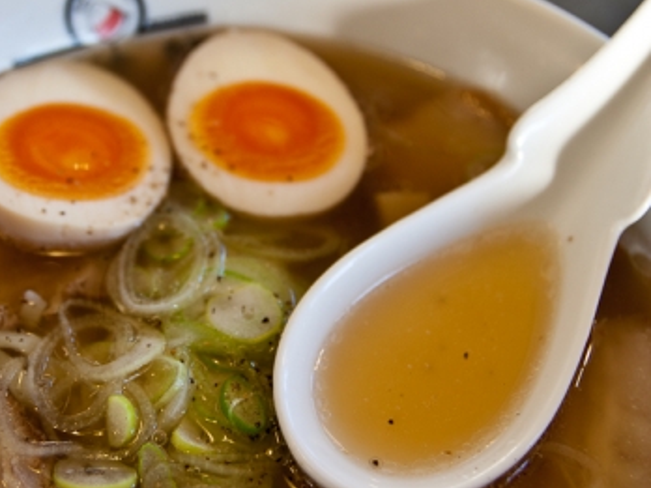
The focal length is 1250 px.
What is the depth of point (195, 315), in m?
0.258
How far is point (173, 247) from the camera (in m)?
0.271
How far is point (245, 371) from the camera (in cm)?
24.8
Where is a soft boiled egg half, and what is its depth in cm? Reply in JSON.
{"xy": [64, 156], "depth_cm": 27.9}
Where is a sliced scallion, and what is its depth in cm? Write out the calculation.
Location: (92, 477)
Edges: (53, 475), (135, 481)
Size in pixels = √((135 - 53)² + (481 - 475)²) = 82 px
True size ≈ 1.5 cm
Depth = focal length × true size / size in pixels = 1250 × 1.5 / 82 = 22.9 cm
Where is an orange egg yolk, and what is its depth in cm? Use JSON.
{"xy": [68, 152], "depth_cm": 28.0}
